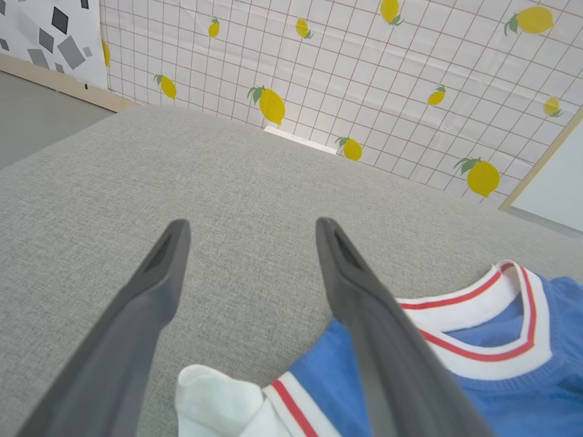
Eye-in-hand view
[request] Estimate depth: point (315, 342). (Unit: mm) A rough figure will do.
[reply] Approximately 201 millimeters.
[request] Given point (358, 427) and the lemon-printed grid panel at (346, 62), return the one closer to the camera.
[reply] Point (358, 427).
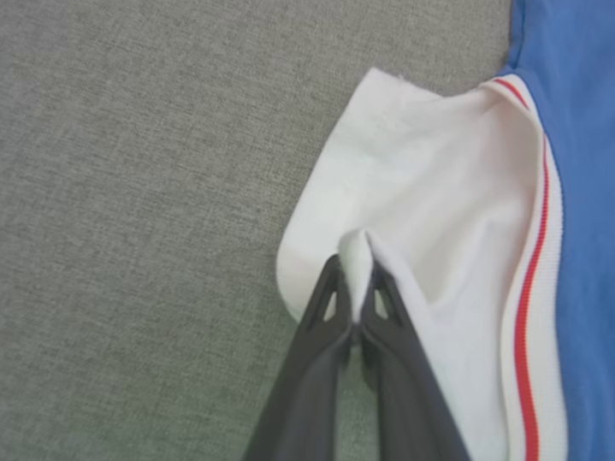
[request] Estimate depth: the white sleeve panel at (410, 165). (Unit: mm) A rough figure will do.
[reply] Approximately 143 millimeters.
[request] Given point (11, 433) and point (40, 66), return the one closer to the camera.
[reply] Point (11, 433).
